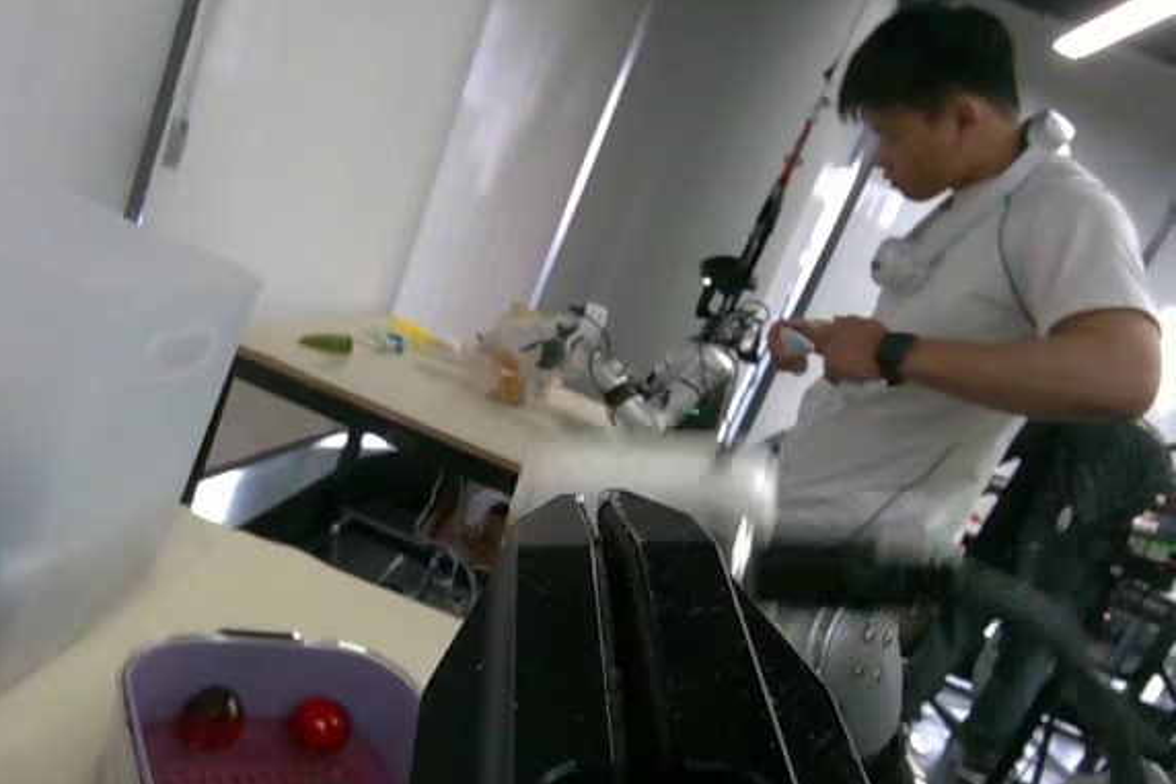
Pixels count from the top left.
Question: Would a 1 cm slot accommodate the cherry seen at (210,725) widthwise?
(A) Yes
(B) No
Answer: B

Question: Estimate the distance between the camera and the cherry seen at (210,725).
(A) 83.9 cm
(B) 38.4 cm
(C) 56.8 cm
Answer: B

